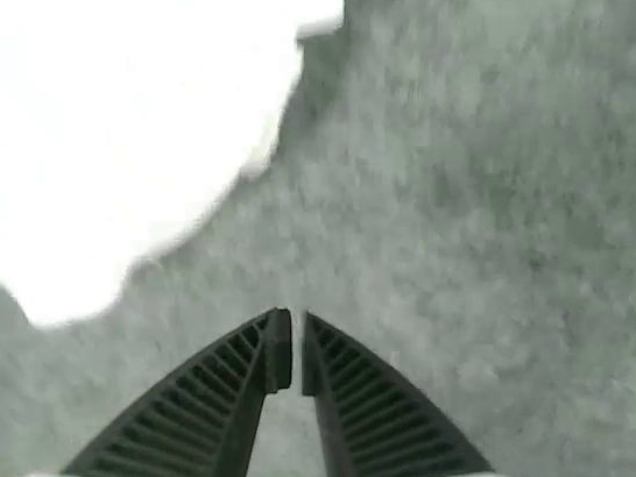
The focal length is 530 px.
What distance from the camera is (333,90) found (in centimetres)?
19.3

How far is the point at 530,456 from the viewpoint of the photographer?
0.245 m

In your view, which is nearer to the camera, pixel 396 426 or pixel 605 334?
pixel 396 426

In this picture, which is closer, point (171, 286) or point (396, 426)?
point (396, 426)

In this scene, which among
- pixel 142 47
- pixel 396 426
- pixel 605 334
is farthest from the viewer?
pixel 605 334

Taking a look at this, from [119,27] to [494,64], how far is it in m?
0.133

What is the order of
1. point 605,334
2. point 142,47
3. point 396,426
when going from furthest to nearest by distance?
point 605,334 > point 142,47 > point 396,426

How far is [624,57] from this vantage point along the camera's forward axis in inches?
7.68

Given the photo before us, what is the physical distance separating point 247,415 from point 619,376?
19.8 cm

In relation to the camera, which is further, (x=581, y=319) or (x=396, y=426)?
(x=581, y=319)

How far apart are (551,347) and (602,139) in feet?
0.291

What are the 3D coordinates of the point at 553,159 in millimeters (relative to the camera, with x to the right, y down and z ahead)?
(91, -30, 205)

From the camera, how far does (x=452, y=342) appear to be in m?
0.226

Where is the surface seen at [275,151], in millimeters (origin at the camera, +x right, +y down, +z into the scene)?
(-16, -33, 199)

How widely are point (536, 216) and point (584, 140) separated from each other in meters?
0.033

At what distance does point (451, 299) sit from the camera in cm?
22.0

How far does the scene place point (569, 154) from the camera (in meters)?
0.205

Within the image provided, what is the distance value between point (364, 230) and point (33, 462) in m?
0.178

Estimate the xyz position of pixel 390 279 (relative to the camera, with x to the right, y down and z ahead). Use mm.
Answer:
(30, 17, 216)

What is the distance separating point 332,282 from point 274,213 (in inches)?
1.46

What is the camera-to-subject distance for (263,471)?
0.241 metres

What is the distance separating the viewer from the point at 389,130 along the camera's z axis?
198 millimetres

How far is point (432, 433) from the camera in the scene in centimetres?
9.1
